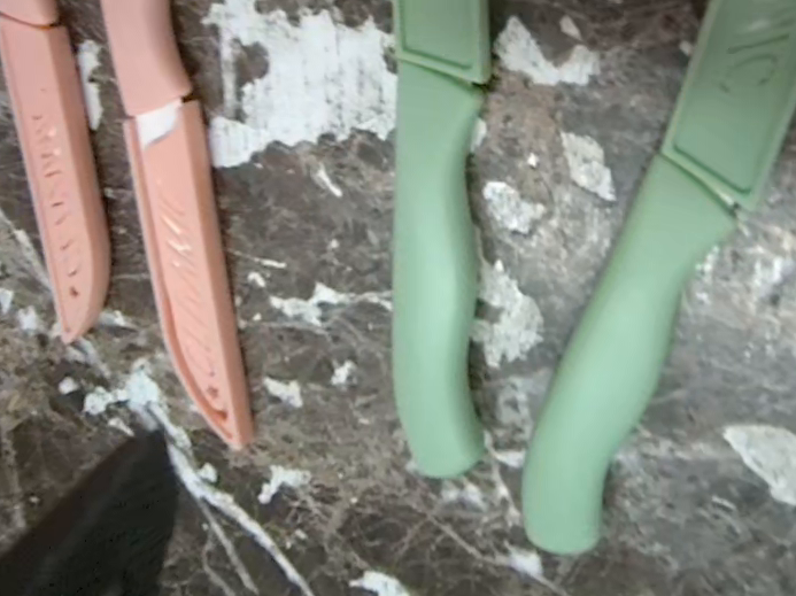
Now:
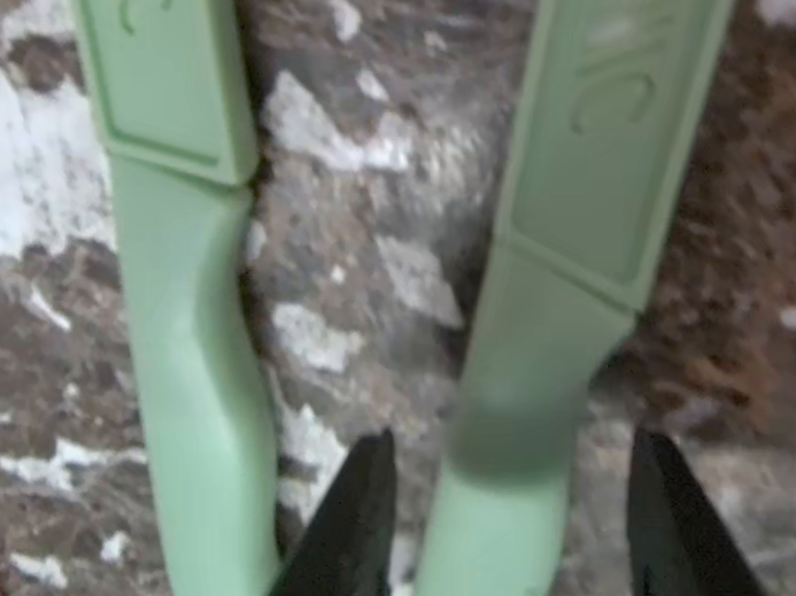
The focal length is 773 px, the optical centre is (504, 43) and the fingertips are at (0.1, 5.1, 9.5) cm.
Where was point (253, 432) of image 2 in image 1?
[464, 278]
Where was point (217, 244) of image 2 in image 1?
[462, 128]
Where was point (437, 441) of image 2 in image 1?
[589, 290]
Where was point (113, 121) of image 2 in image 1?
[405, 40]
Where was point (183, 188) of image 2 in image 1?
[446, 85]
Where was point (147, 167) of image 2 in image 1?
[425, 70]
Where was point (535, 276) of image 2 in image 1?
[682, 183]
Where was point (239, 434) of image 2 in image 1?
[457, 269]
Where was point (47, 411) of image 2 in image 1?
[313, 260]
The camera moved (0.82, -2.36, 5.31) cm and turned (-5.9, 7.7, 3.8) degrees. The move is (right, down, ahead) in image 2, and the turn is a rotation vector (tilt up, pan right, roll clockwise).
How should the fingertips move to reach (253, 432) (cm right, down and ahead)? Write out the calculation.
Match in image 1: (464, 278)
Lens distortion: small
Without the rotation = (464, 278) rotated by (5.9, -7.7, -3.8) degrees = (374, 202)
Shift in y = 202 − 432 = -230 px
Pixels from centre = 202 − 43 = 159 px
Depth = (focal length × move down − pixels from centre × move ahead) / shift = (773 × (-2.36) − 159 × 5.31) / (-230) = (-1824.28 − 844.29) / (-230) = -2668.57 / (-230) = 11.6 cm
Right of the camera ≈ -3.8 cm
Down from the camera ≈ 5.5 cm
From the fingertips = (right, down, depth) − fingertips = (-3.8, 5.5, 11.6) − (0.1, 5.1, 9.5) = (-3.9, 0.4, 2.1) cm
Between the fingers? no
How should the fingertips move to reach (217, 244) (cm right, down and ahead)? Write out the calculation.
Match in image 1: (462, 128)
Lens distortion: small
Without the rotation = (462, 128) rotated by (5.9, -7.7, -3.8) degrees = (360, 55)
Shift in y = 55 − 244 = -189 px
Pixels from centre = 55 − 43 = 12 px
Depth = (focal length × move down − pixels from centre × move ahead) / shift = (773 × (-2.36) − 12 × 5.31) / (-189) = (-1824.28 − 63.72) / (-189) = -1888 / (-189) = 10.0 cm
Right of the camera ≈ -3.7 cm
Down from the camera ≈ 2.4 cm
From the fingertips = (right, down, depth) − fingertips = (-3.7, 2.4, 10.0) − (0.1, 5.1, 9.5) = (-3.8, -2.7, 0.5) cm
Between the fingers? no
